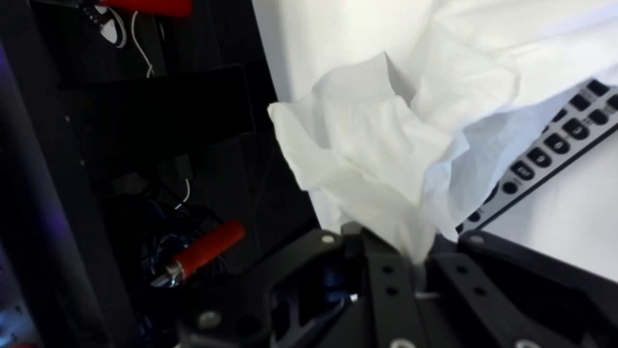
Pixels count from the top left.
- the point at <350, 36> camera distance: 8.7 inches
- the point at <35, 134> distance from viewpoint: 5.8 inches
- the point at <289, 313> observed depth: 4.1 inches
- less depth (the point at <568, 165> vs the point at <419, 192>): the point at <419, 192>
- nearest pick (the point at <127, 45>, the point at <417, 295>): the point at <417, 295>
- dist the point at <568, 165> to the point at <127, 45>: 60.7 inches
